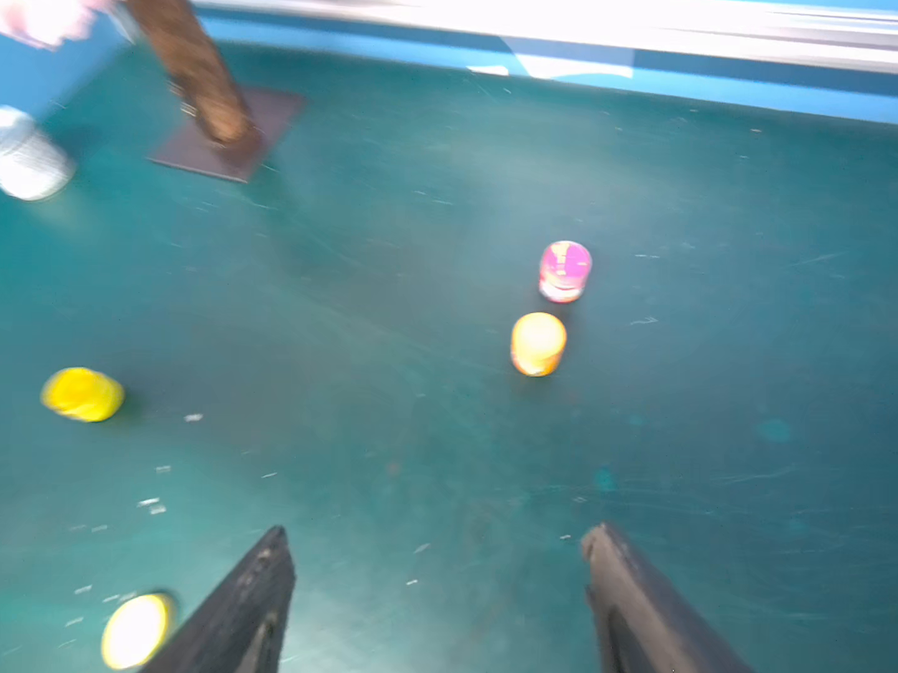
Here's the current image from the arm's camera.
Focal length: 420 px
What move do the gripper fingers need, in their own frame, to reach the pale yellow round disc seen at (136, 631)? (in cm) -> 18.7 left, 19.4 down and 8.9 forward
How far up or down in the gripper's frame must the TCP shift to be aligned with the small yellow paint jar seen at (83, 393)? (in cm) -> 10.7 down
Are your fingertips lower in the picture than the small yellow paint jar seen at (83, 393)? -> Yes.
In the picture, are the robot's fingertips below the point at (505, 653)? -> No.
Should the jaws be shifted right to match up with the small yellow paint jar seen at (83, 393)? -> No.
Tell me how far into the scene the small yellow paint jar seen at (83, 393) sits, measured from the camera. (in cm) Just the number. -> 32.5
